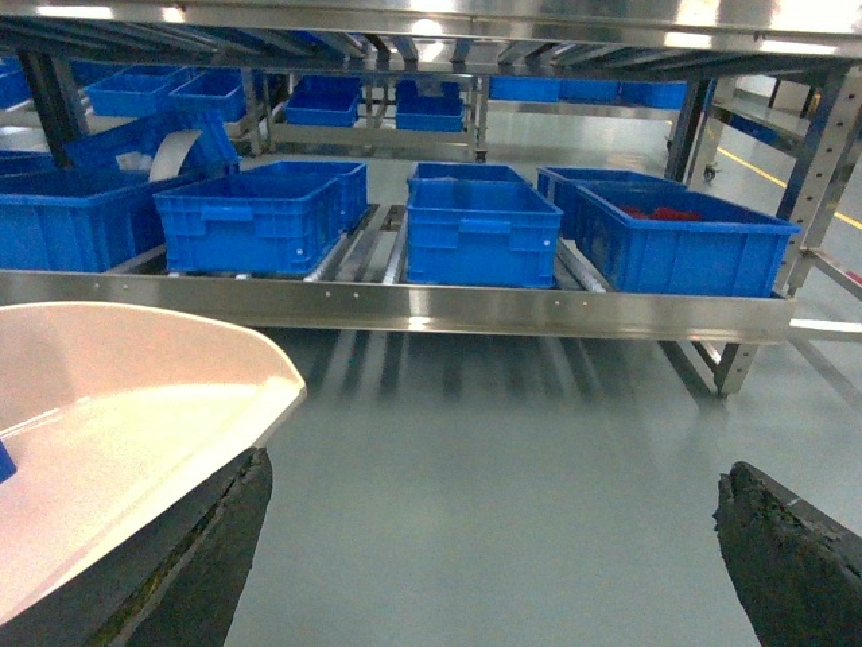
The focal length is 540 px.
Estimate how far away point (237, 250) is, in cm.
115.1
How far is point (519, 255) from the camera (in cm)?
111.5
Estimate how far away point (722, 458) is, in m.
1.162
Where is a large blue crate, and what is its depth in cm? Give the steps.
Pixel: (474, 232)
Edges: (409, 230), (557, 236)
Span in the image = sqrt((557 - 409)^2 + (236 - 230)^2) = 148 px
Real span: about 30.0 cm
Distance = focal length * real span / span in the image = 540 * 30.0 / 148 = 109.5 cm
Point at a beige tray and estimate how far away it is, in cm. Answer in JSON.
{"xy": [129, 401], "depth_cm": 28.8}
